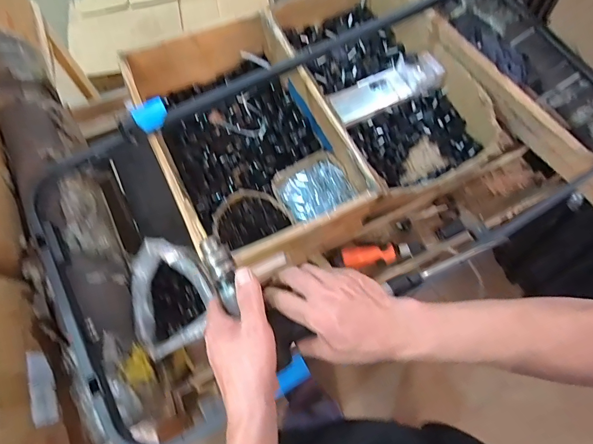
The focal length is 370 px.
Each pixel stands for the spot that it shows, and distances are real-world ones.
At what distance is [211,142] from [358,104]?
363 mm

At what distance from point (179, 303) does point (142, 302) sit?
105mm

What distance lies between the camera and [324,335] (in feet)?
1.303

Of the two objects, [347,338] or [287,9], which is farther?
[287,9]

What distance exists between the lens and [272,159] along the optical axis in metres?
0.854

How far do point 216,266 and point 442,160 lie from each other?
0.670 metres

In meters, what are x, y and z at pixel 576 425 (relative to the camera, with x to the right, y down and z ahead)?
(0.531, 0.386, 0.710)

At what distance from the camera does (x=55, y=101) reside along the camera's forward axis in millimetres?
764

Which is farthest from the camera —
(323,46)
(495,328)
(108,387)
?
(323,46)

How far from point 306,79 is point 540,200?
2.135 ft

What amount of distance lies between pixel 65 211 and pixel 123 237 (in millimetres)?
273

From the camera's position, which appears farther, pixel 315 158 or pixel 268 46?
pixel 268 46

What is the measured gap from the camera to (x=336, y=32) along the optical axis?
1000mm

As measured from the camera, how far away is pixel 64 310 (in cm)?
55.3

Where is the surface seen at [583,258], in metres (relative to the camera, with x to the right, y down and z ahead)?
(0.952, 0.120, 1.216)

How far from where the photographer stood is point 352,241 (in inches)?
34.04

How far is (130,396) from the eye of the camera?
560 mm

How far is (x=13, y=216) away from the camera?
0.652 meters

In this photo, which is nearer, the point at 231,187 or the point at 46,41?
the point at 231,187

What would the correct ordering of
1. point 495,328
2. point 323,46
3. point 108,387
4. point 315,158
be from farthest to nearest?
1. point 315,158
2. point 323,46
3. point 108,387
4. point 495,328

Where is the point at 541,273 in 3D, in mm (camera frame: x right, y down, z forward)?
(932, 193, 1399)

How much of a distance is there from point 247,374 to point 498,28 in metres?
0.921

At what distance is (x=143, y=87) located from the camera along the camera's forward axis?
837mm
